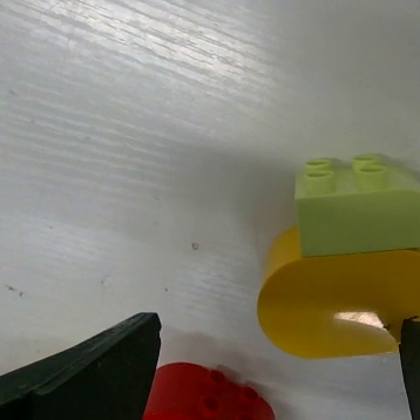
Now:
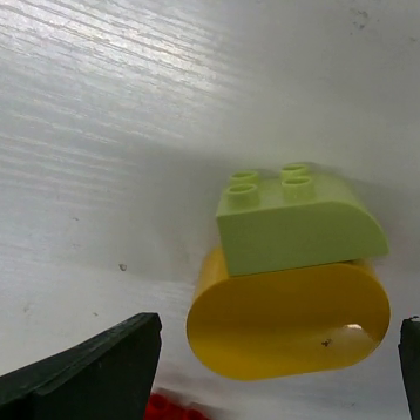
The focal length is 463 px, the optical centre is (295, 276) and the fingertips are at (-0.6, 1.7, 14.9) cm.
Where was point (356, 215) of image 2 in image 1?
out of view
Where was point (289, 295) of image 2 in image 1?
[357, 278]
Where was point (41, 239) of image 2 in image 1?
[123, 216]
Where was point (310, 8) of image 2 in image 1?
[388, 9]
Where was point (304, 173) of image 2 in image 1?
[376, 163]
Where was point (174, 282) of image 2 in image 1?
[242, 263]
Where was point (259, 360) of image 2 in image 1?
[323, 339]
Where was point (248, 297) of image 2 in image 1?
[318, 277]
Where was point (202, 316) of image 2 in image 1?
[273, 293]
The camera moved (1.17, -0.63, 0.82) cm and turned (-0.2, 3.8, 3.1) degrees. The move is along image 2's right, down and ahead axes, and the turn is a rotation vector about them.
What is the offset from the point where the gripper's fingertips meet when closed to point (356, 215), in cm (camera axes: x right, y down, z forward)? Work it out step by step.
Same point in image 1: out of view, so can't triangulate
Depth ~ 13.0 cm
Right of the camera = (x - centre x) * depth / focal length = (356 - 295) * 13.0 / 463 = 1.7 cm
Down from the camera = (y - centre y) * depth / focal length = (215 - 276) * 13.0 / 463 = -1.7 cm
Offset = (right, down, depth) - fingertips = (1.7, -1.7, 13.0) - (-0.6, 1.7, 14.9) = (2.3, -3.4, -1.9) cm
Between the fingers? no
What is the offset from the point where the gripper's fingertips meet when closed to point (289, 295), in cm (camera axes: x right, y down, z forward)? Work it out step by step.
Same point in image 1: (357, 278)
Lens distortion: small
Corrected for the turn = (357, 278) rotated by (0.2, -3.8, -3.1) degrees = (326, 274)
Disparity in x = 326 - 289 = 37 px
Pixels from centre = 326 - 295 = 31 px
Depth = (focal length * move right - pixels from centre * move ahead) / disparity = (463 * 1.17 - 31 * 0.82) / 37 = (541.71 - 25.42) / 37 = 516.29 / 37 = 14.0 cm
Right of the camera = (x - centre x) * depth / focal length = (289 - 295) * 14.0 / 463 = -0.2 cm
Down from the camera = (y - centre y) * depth / focal length = (295 - 276) * 14.0 / 463 = 0.6 cm
Offset = (right, down, depth) - fingertips = (-0.2, 0.6, 14.0) - (-0.6, 1.7, 14.9) = (0.4, -1.1, -0.9) cm
Between the fingers? maybe
